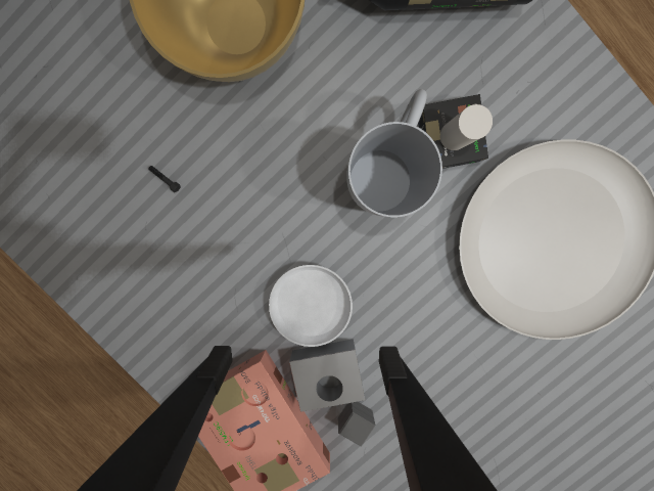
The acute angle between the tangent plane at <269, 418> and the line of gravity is 90°.
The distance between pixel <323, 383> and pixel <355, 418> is 5 centimetres.
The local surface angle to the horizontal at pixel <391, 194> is 0°.
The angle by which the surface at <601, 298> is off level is 16°.
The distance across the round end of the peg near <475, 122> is 3 centimetres.
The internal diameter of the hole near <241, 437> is 3 centimetres.
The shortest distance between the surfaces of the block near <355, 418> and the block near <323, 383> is 1 centimetre.
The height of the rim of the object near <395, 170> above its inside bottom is 8 centimetres.
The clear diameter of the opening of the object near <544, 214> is 20 centimetres.
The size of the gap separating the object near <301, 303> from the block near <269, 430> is 3 centimetres.
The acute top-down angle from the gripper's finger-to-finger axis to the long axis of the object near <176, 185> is 39°.
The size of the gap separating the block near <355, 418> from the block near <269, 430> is 3 centimetres.
